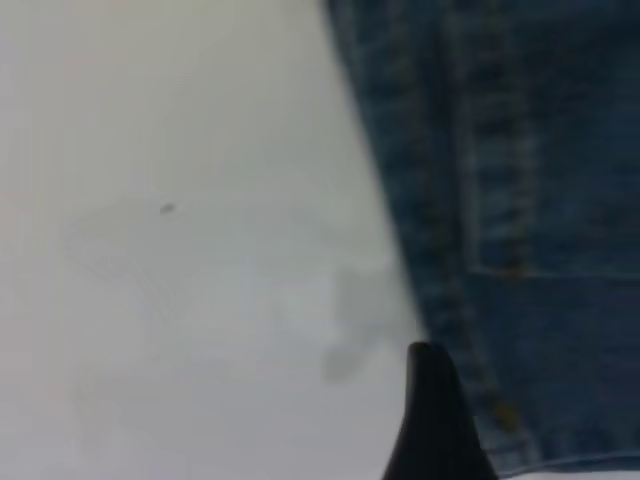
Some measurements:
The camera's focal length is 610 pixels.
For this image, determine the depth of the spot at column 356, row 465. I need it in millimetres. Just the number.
196
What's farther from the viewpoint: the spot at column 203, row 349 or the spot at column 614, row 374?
spot at column 203, row 349
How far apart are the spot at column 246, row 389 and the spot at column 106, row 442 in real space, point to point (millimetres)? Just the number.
61
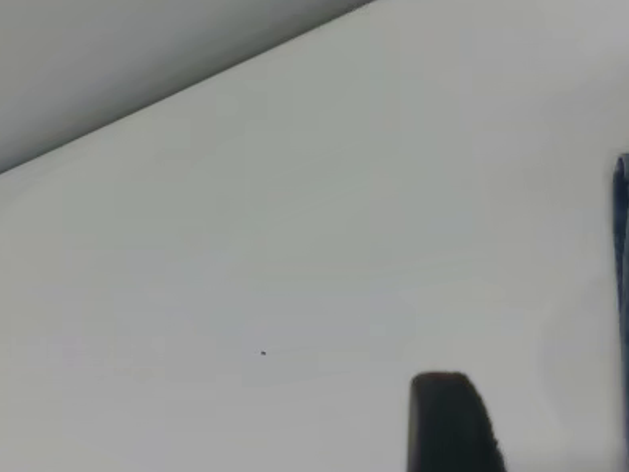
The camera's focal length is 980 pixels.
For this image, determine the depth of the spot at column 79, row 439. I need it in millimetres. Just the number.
513
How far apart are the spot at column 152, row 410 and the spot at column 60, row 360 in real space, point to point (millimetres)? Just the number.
66
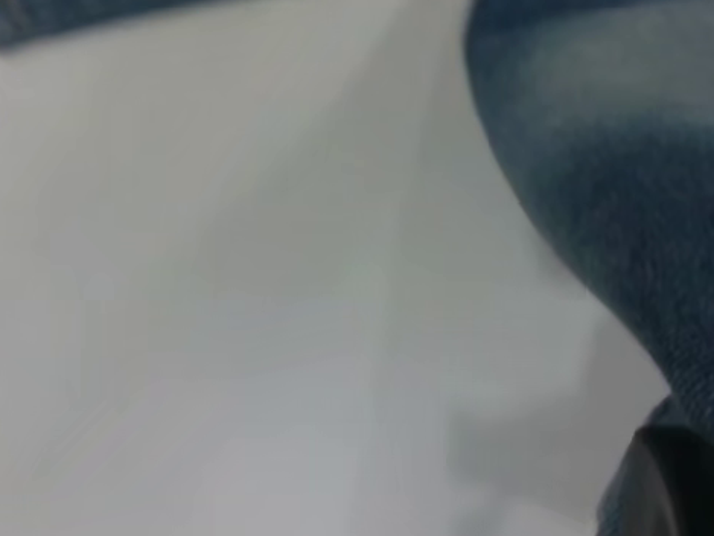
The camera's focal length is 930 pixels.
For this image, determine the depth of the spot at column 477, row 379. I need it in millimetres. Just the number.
318
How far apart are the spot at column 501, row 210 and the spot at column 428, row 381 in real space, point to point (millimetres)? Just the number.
64
